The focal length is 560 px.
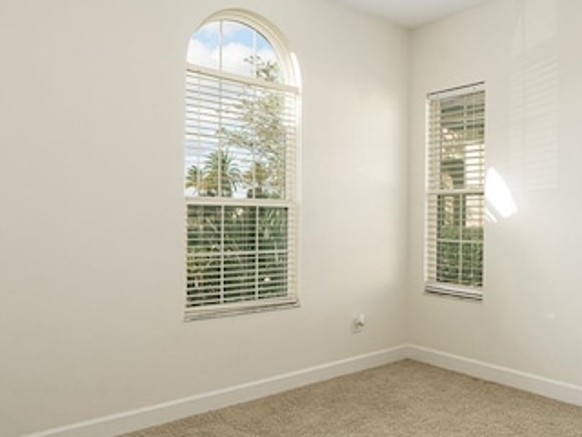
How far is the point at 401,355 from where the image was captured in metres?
4.52

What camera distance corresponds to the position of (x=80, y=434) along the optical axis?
10.1 feet

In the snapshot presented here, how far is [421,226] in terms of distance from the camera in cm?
448

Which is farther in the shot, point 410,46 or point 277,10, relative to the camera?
point 410,46

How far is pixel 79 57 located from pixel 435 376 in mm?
3065

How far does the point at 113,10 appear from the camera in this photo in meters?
3.19

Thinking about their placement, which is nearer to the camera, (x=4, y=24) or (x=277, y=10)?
(x=4, y=24)

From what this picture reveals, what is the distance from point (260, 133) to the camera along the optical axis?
3817mm

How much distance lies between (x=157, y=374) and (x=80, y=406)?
412 millimetres

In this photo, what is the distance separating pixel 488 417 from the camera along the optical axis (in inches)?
125

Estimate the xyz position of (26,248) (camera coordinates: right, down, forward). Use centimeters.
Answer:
(-124, 14, 294)

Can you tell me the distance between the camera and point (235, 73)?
145 inches

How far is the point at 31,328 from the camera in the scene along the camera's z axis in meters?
2.96

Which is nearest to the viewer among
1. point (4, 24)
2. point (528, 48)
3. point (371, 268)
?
point (4, 24)

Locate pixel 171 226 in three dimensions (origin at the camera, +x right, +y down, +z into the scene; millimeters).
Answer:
(-661, 46, 3399)

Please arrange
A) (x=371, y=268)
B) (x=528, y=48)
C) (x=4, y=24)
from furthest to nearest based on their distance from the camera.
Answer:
(x=371, y=268)
(x=528, y=48)
(x=4, y=24)

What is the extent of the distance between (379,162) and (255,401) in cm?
199

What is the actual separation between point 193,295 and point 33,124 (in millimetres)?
1261

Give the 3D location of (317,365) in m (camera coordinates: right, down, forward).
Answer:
(0.21, 1.05, 4.05)

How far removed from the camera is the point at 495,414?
321 cm

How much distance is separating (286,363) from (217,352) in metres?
0.55

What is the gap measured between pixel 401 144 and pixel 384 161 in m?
0.24

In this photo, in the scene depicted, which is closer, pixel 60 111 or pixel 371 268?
pixel 60 111
